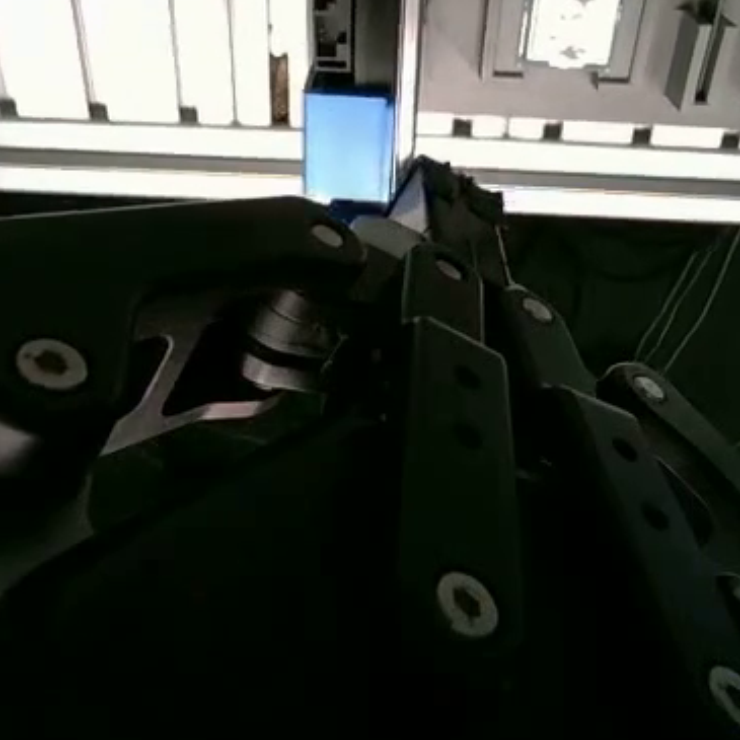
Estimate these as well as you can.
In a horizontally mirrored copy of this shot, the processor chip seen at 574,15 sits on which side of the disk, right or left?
left
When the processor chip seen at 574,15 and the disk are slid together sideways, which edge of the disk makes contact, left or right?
right
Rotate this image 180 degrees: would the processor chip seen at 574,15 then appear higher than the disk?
no
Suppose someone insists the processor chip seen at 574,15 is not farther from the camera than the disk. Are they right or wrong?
wrong
